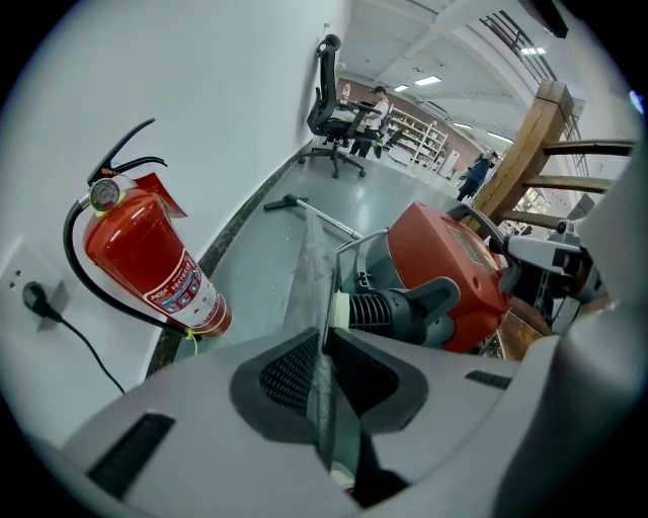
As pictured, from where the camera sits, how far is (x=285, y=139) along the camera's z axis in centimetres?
87.4

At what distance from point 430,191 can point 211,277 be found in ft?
9.85

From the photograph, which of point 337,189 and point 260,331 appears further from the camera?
point 337,189

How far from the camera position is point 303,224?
75.3cm

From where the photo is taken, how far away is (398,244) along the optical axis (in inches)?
7.25

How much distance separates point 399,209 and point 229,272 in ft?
4.30

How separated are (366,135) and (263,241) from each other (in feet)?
3.98

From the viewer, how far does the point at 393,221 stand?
41.33 inches

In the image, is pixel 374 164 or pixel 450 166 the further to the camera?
pixel 450 166

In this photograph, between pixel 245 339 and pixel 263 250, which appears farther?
pixel 263 250

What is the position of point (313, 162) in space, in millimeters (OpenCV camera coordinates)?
(-109, -970, 1429)

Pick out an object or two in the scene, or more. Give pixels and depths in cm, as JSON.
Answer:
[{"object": "white-ringed ribbed hose connector", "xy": [380, 309], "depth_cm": 11.9}]

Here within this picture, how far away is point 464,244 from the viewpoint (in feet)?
0.50

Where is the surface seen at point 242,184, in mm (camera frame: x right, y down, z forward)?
(-345, -304, 568)

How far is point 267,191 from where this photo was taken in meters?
0.85

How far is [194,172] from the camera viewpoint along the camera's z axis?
297 mm

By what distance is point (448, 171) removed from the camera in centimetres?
425.2

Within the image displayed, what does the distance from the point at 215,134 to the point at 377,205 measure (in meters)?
1.10
